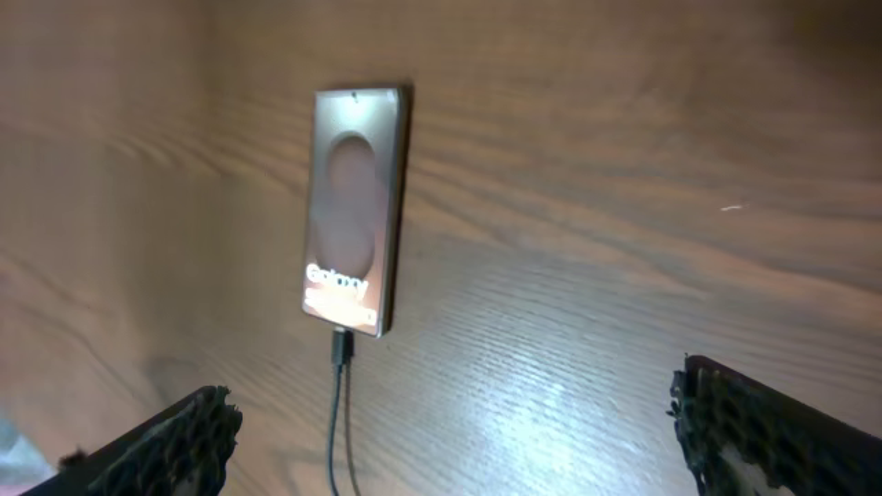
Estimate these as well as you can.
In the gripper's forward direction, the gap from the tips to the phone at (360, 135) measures 228 mm.
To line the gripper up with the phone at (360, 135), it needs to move 52 mm to the left.
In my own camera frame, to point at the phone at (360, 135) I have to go up.
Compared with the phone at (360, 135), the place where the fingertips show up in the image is lower.
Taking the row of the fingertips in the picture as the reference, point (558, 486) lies below it.
